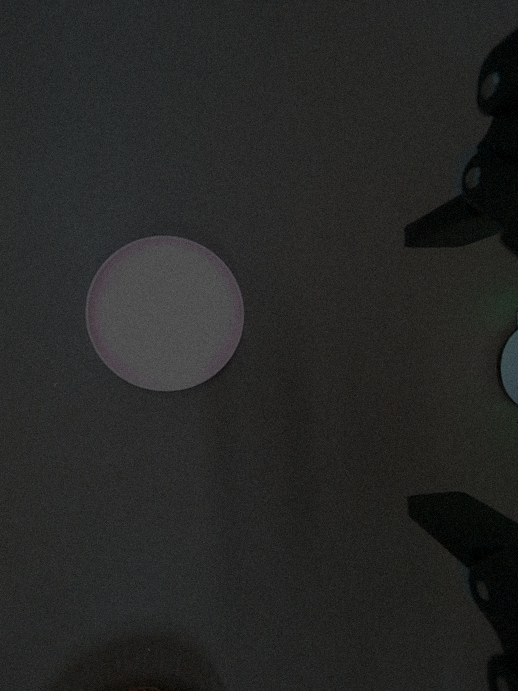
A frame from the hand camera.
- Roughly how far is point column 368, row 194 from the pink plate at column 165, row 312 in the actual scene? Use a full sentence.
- The estimated distance from the pink plate at column 165, row 312 to point column 368, row 194 is 14 in.
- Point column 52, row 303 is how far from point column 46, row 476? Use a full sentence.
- The distance from point column 46, row 476 to point column 52, row 303 is 8 in.
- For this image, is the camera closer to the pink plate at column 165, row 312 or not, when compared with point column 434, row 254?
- yep
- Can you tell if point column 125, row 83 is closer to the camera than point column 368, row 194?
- yep
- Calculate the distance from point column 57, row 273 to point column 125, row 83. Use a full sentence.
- Measured in 3D, the distance from point column 57, row 273 to point column 125, row 83 is 10 in.
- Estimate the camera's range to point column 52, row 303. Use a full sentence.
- The estimated depth of point column 52, row 303 from the camera is 20 in.
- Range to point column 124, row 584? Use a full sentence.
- Seen from the camera, point column 124, row 584 lies at a depth of 21 in.
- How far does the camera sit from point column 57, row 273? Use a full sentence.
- The depth of point column 57, row 273 is 20 in.
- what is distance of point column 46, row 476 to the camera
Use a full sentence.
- Relative to the camera, point column 46, row 476 sits at a depth of 20 in.
